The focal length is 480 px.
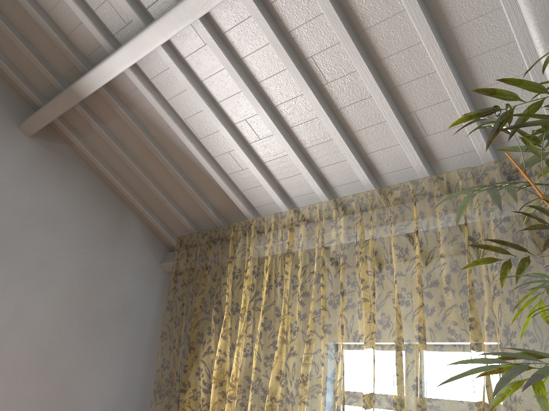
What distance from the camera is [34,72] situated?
425cm

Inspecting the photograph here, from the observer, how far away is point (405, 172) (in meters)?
3.41

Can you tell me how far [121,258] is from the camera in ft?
16.5

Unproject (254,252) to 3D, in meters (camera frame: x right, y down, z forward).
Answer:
(-0.59, 1.39, 13.96)

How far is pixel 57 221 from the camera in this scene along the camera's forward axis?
4.59m

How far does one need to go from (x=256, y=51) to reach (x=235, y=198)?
148cm

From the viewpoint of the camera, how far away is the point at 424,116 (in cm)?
304

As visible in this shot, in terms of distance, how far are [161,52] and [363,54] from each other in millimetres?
1481

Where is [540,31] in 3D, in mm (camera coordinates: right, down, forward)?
(1070, -701, 1910)

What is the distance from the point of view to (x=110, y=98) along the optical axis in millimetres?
3988

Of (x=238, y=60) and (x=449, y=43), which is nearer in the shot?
(x=449, y=43)

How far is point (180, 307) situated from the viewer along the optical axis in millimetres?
15051

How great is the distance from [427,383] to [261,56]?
9.26 meters

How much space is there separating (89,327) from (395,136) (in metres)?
3.42

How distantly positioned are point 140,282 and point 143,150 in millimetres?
1547

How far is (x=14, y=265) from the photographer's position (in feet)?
13.9

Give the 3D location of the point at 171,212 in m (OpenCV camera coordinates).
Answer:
(-1.08, 0.07, 4.97)

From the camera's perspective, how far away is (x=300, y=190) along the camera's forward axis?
3972 millimetres

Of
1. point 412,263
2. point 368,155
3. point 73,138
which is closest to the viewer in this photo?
point 368,155

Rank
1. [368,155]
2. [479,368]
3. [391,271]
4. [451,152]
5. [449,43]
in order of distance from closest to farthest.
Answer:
[479,368] < [449,43] < [451,152] < [368,155] < [391,271]

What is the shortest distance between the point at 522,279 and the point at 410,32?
8403 mm

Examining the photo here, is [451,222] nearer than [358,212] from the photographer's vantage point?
Yes
